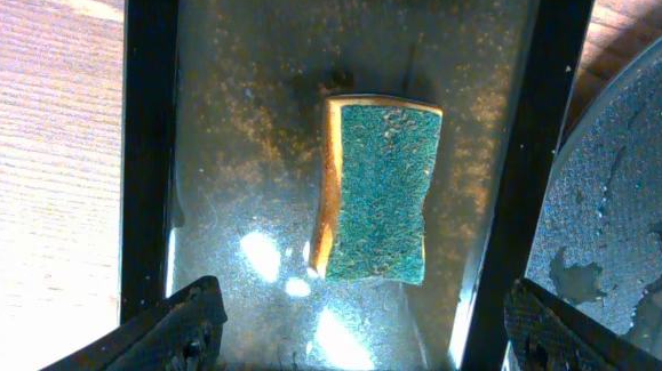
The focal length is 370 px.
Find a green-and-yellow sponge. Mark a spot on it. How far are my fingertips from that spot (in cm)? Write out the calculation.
Where the fingertips would meet: pixel (361, 297), depth ≈ 9.5 cm
Green-and-yellow sponge: pixel (381, 130), depth ≈ 16.8 cm
Forward = object depth - fingertip depth = 16.8 - 9.5 = 7.3 cm
Right of the fingertips ≈ 0.8 cm
Down from the fingertips ≈ -5.0 cm
Total distance = √(forward² + right² + down²) = √(7.3² + 0.8² + (-5.0)²) = 8.9 cm
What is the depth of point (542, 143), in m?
0.179
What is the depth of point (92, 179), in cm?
18.6
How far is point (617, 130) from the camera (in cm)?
21.2
